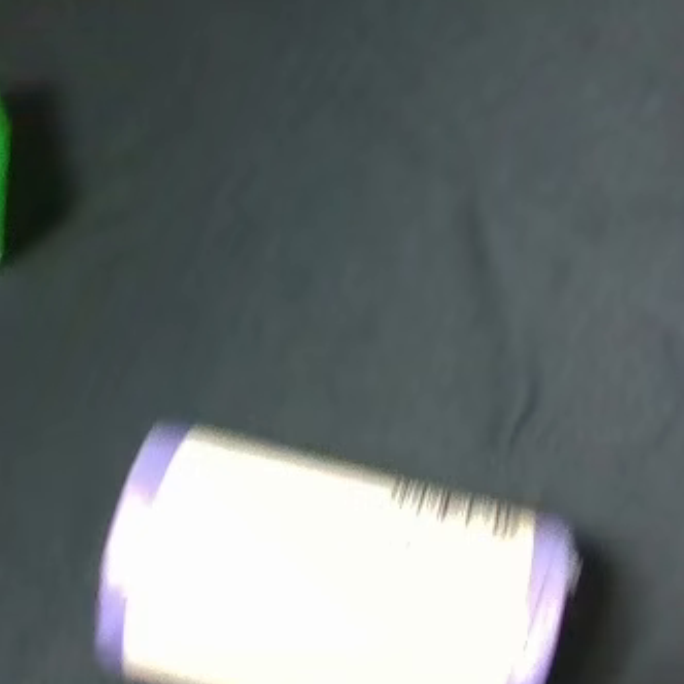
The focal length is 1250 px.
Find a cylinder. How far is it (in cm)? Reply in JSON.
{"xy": [369, 608], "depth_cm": 31.7}
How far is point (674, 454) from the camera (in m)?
0.388
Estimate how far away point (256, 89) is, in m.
0.454
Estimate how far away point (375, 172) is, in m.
0.438
